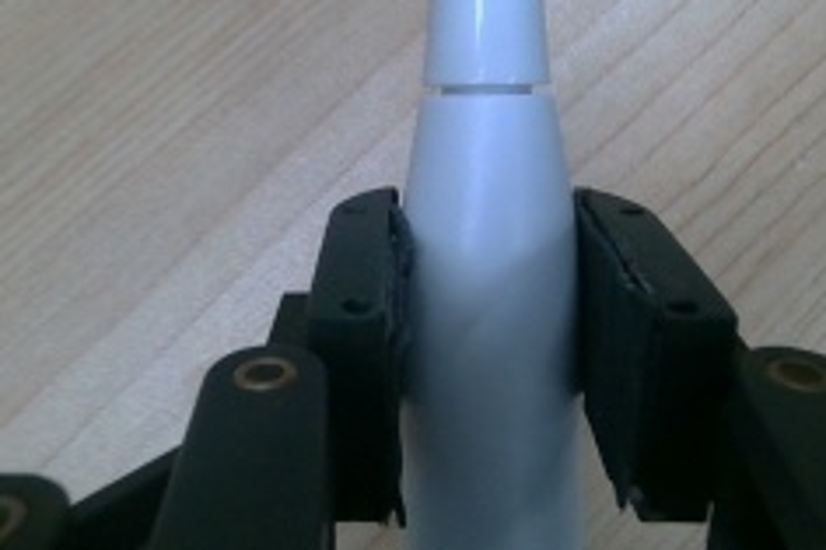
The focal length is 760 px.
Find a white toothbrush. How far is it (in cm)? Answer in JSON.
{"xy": [488, 317], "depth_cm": 9.1}
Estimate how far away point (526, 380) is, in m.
0.093
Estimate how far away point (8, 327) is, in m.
0.147
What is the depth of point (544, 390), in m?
0.094
